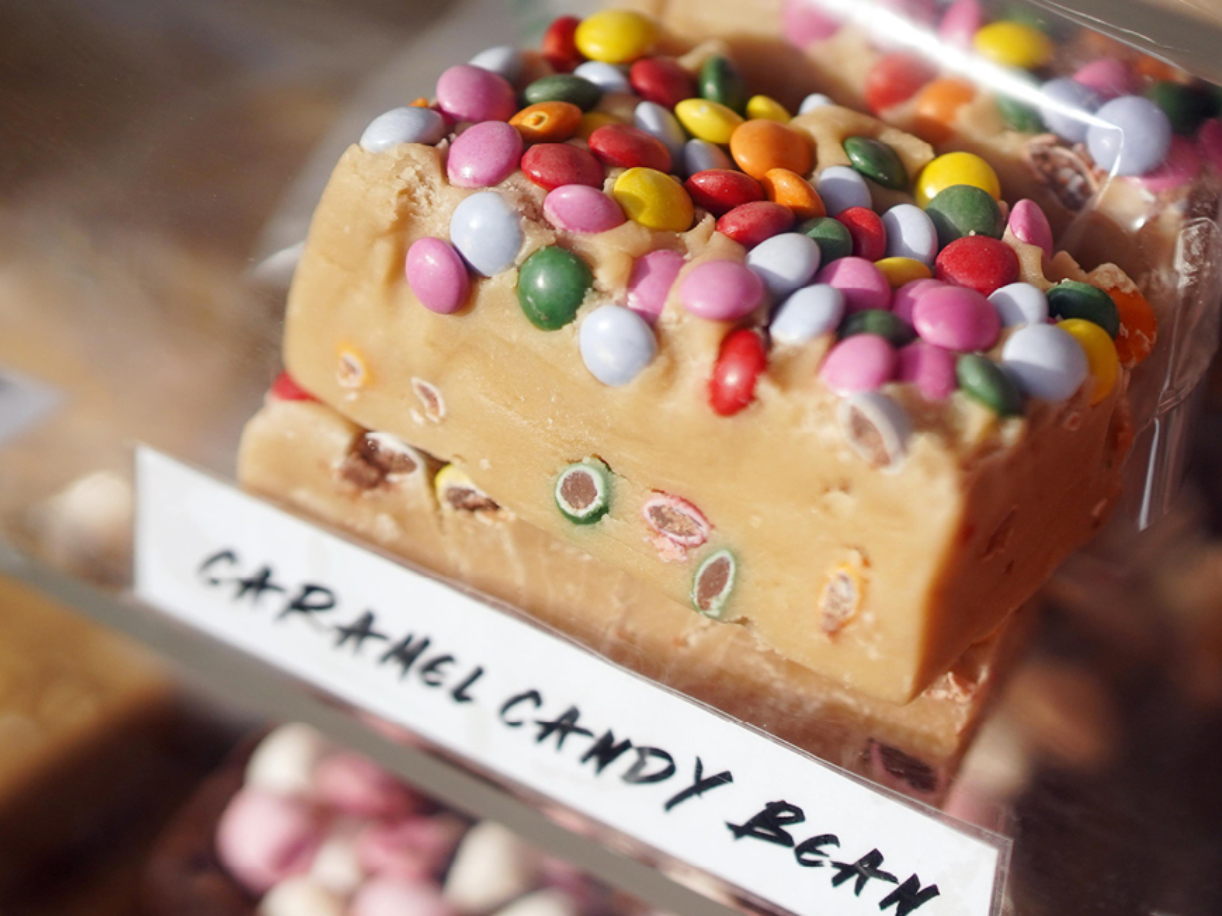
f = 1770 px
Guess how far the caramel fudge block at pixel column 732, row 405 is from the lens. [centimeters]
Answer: around 17.0 cm
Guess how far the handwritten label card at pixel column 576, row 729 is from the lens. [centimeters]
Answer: around 19.2 cm
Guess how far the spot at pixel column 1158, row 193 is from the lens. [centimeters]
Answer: around 19.2 cm
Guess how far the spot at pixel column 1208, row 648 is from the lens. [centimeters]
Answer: around 23.3 cm
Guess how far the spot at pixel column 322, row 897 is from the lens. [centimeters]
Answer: around 26.3 cm
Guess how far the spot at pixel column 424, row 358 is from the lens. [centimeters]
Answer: around 19.0 cm
